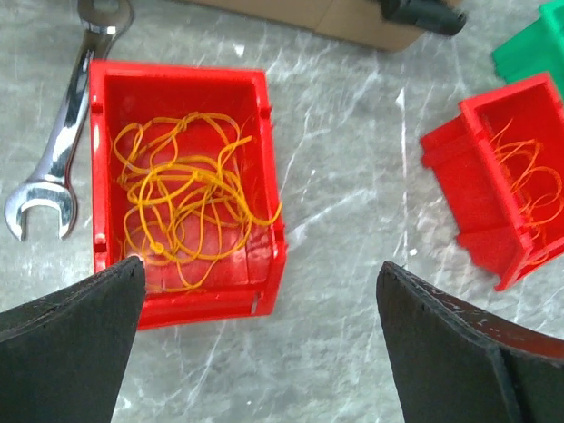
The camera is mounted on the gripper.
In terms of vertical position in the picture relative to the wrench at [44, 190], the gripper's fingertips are further down.
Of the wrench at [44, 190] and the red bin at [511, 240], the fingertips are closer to the wrench.
